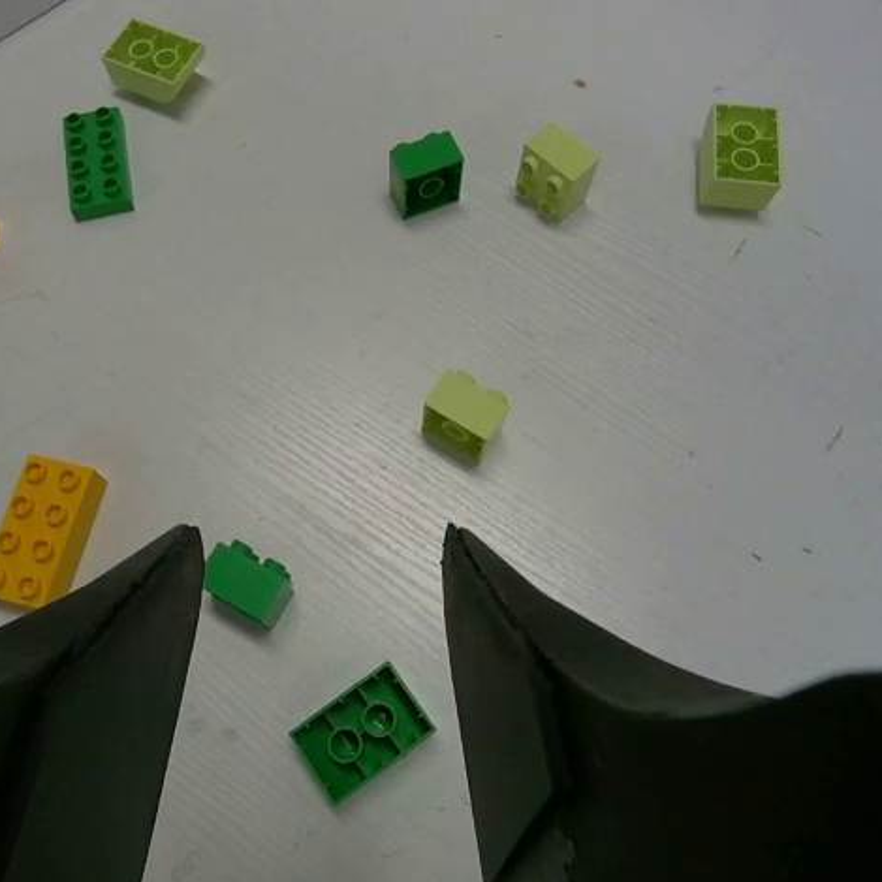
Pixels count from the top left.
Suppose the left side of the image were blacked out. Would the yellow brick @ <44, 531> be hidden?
yes
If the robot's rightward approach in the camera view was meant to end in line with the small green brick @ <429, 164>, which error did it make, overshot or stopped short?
stopped short
